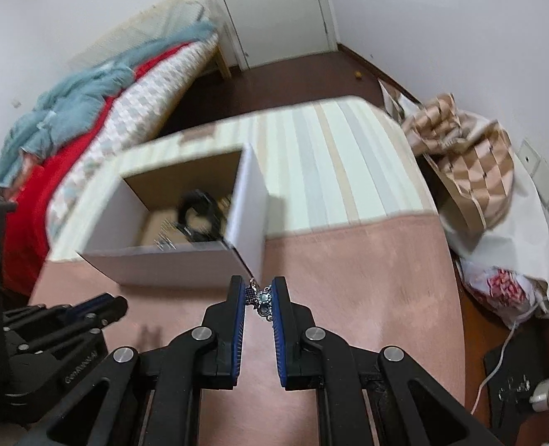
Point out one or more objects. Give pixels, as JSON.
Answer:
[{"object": "beaded chain", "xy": [261, 302]}]

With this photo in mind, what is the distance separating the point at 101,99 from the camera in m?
0.66

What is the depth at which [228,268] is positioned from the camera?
19.9cm

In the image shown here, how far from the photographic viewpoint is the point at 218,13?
1.57 meters

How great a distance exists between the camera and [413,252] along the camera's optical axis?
0.21m

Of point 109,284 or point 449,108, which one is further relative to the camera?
point 449,108

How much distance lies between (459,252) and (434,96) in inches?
28.93

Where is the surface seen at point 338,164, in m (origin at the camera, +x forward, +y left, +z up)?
(0.305, -0.080, 0.072)

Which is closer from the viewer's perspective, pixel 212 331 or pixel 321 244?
pixel 212 331

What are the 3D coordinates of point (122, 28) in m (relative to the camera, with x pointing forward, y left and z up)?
(1.481, 1.328, 1.746)

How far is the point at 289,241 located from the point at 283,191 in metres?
0.07

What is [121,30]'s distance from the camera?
4.890 ft

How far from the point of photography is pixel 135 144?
0.61 metres

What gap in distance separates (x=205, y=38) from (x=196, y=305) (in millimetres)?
1817

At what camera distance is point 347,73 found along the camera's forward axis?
5.113 ft

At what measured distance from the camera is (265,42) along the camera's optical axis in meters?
1.92

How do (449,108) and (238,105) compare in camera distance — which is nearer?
(449,108)

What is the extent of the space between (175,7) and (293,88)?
50.87 inches
